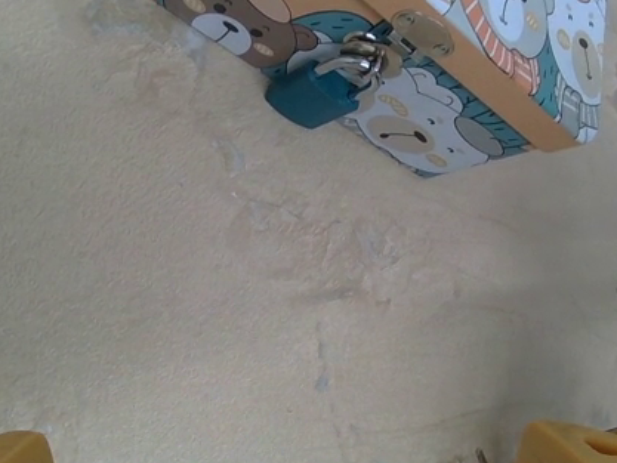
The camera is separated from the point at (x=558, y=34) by 209 mm.
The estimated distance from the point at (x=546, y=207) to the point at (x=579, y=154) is 60 mm.
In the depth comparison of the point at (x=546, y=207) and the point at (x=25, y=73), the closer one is the point at (x=25, y=73).
